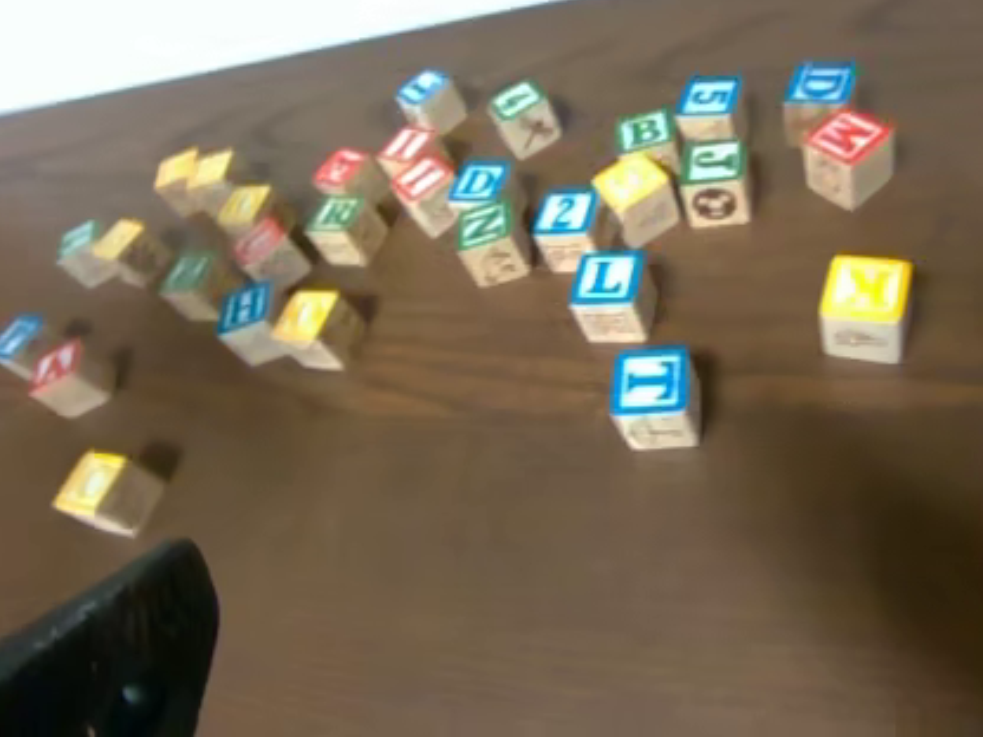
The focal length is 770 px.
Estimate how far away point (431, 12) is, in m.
0.60
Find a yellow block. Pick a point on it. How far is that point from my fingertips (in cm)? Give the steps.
Where the fingertips would meet: at (576, 590), depth ≈ 9.5 cm
Yellow block: at (866, 289), depth ≈ 30.1 cm
Ahead = object depth − fingertip depth = 30.1 − 9.5 = 20.6 cm
Right of the fingertips ≈ 11.3 cm
Down from the fingertips ≈ -4.2 cm
Straight-line distance = √(ahead² + right² + down²) = √(20.6² + 11.3² + (-4.2)²) = 23.9 cm
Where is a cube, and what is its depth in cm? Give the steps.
Pixel: (615, 296)
Edges: (613, 253), (613, 341)
Size in pixels = 341 − 253 = 88 px
True size ≈ 4.0 cm
Distance = focal length × true size ÷ size in pixels = 770 × 4.0 ÷ 88 = 35.0 cm
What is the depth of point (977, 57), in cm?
40.2
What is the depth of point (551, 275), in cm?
40.2
